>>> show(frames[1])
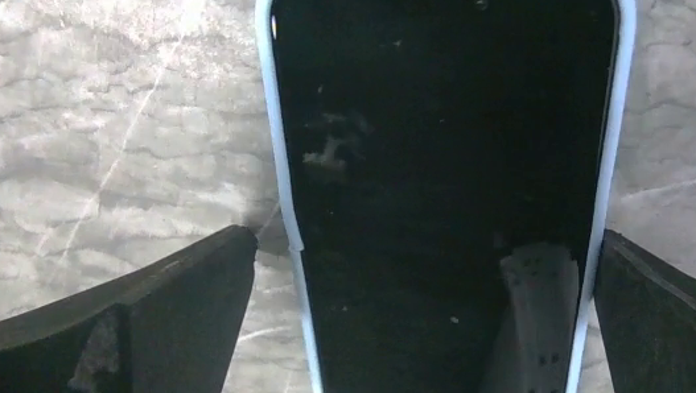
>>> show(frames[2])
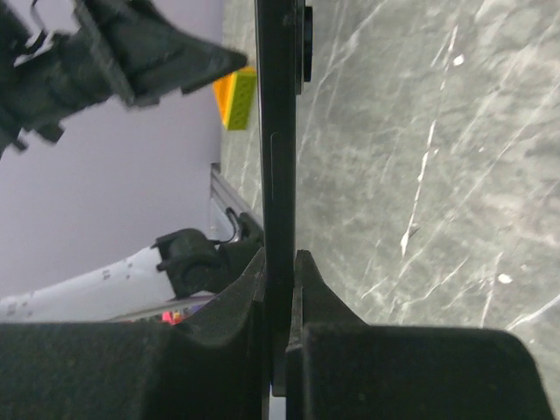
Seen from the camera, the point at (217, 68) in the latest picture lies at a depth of 29.6 cm.
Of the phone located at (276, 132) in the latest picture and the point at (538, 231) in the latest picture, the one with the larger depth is the point at (538, 231) in the latest picture.
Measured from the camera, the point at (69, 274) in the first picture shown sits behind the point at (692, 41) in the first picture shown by 6.5 cm.
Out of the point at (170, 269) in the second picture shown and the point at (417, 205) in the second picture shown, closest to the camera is the point at (417, 205) in the second picture shown.
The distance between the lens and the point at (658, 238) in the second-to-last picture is 13.9 cm.
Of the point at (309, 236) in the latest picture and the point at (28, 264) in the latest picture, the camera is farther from the point at (28, 264) in the latest picture.
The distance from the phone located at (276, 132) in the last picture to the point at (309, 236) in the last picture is 36.9 cm.
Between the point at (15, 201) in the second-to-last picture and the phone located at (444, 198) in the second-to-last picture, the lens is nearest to the phone located at (444, 198) in the second-to-last picture.
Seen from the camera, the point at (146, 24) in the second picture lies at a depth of 28.0 cm.
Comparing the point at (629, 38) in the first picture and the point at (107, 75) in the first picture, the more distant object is the point at (107, 75) in the first picture.
